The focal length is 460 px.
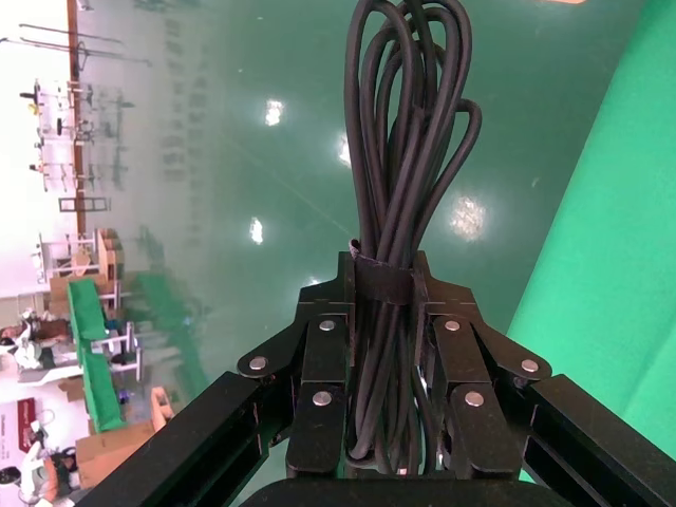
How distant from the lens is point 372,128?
14.6 cm

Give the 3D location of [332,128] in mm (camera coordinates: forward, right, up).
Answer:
(677, -8, 183)

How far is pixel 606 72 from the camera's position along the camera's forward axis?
34.4 cm

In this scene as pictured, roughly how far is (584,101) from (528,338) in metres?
0.213

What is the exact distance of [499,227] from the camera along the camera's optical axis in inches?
17.32

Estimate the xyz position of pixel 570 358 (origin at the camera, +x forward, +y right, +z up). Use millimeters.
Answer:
(393, 205, -93)

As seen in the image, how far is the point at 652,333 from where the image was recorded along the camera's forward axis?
13.22 inches

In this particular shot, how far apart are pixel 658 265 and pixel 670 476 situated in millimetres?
312

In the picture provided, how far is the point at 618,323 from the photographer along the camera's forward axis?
35.6 cm

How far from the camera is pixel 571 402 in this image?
94mm

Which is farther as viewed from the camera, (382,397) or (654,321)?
(654,321)

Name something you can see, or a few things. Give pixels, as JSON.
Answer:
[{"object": "data cable", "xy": [406, 189]}]

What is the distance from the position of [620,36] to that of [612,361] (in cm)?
25.3

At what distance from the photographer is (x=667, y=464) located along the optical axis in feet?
0.255

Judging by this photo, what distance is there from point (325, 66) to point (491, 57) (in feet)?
1.010

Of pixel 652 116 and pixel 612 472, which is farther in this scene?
pixel 652 116

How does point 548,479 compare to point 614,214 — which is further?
point 614,214

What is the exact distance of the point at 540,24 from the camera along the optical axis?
38.2cm
